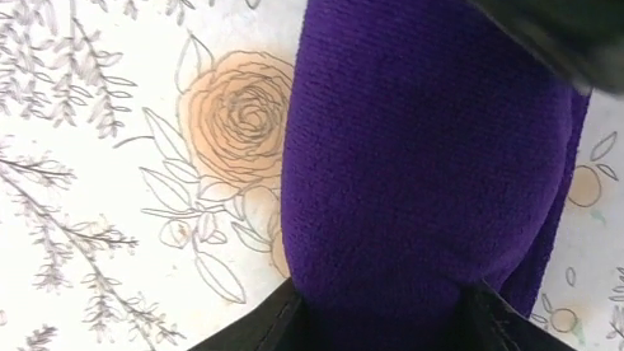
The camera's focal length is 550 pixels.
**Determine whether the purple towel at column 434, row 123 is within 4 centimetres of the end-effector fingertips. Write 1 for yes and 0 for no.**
0

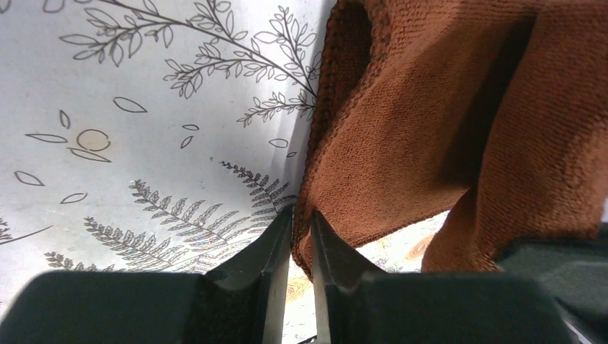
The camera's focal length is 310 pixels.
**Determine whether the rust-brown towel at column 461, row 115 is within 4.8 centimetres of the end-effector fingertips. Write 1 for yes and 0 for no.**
0

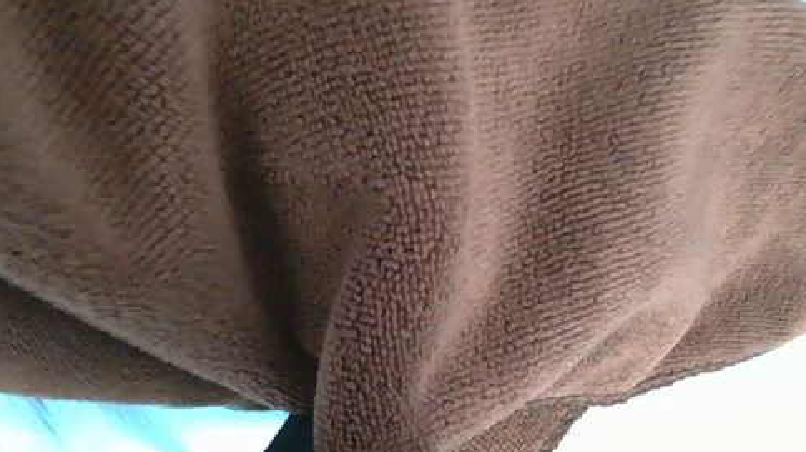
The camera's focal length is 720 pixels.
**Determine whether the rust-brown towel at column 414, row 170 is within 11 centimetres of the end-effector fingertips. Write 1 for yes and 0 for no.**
1

